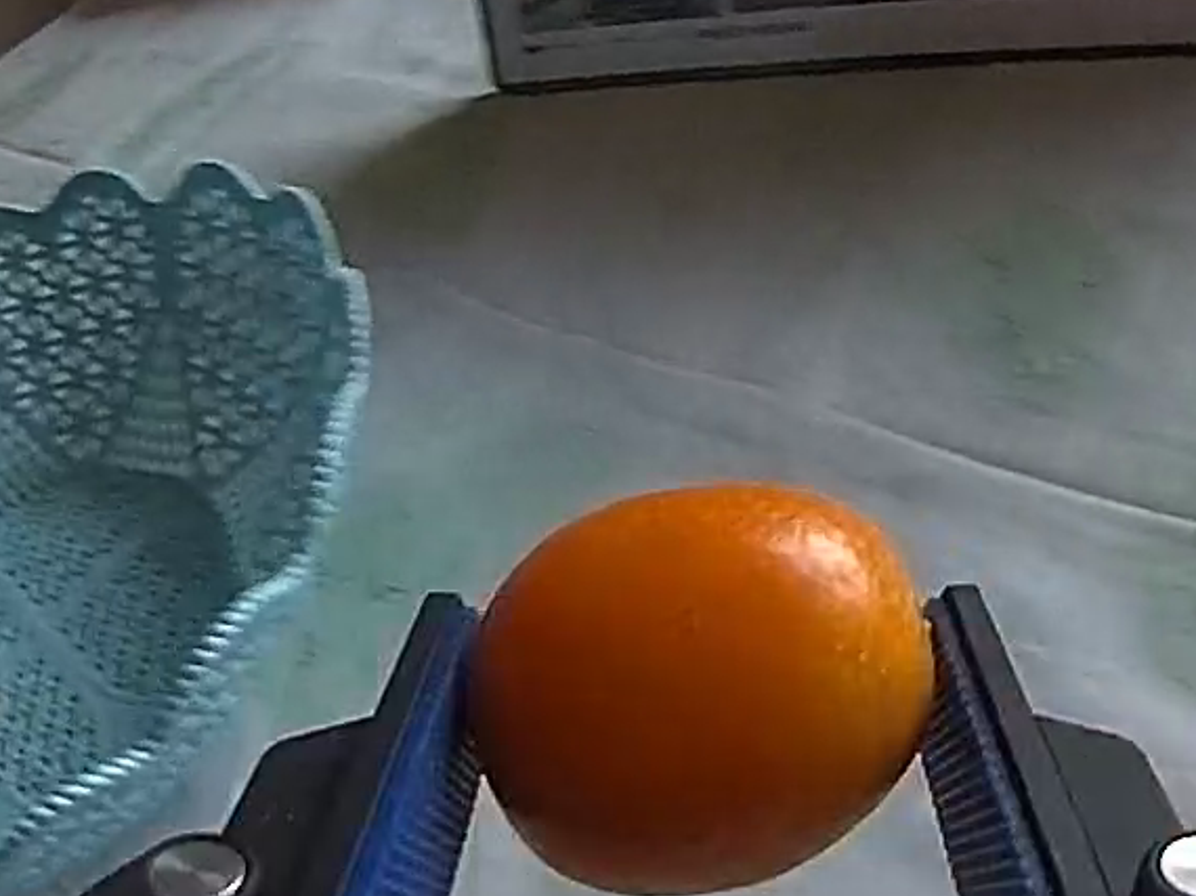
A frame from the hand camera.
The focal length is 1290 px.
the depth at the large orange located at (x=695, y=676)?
Somewhere near 10 cm.
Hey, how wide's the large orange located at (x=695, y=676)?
About 4 cm across.
